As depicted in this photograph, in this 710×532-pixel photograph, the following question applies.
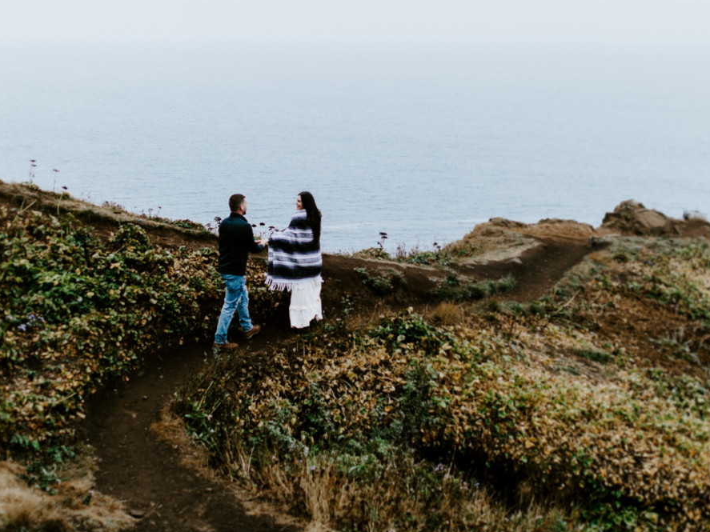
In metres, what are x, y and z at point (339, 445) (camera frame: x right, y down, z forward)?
(-0.25, 2.67, 10.21)

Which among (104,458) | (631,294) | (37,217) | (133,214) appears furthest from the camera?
(631,294)

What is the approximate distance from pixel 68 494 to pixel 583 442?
8079 mm

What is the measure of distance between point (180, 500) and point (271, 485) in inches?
44.8

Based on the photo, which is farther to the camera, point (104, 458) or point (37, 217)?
point (37, 217)

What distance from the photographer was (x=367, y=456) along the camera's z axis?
962 centimetres

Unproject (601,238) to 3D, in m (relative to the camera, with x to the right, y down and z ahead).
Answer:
(9.41, -1.11, 26.60)

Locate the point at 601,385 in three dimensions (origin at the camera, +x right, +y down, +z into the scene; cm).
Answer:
(491, 237, 1405)

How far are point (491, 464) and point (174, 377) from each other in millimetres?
5279

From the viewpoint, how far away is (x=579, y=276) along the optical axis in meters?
20.8

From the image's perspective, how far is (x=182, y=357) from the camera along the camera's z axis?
38.2 feet

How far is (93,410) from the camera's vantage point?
9602 millimetres

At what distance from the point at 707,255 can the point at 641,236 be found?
4.70 meters

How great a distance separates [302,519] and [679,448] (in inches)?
292

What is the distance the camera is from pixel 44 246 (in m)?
11.7

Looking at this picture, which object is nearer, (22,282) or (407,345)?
(22,282)

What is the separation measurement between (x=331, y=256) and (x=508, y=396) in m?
6.36

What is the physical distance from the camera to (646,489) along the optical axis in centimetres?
1126

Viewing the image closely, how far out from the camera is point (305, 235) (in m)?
12.5

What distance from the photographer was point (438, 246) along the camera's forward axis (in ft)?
75.7

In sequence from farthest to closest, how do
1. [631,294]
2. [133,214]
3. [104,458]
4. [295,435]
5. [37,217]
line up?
[631,294] → [133,214] → [37,217] → [295,435] → [104,458]

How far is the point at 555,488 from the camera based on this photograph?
1083 centimetres
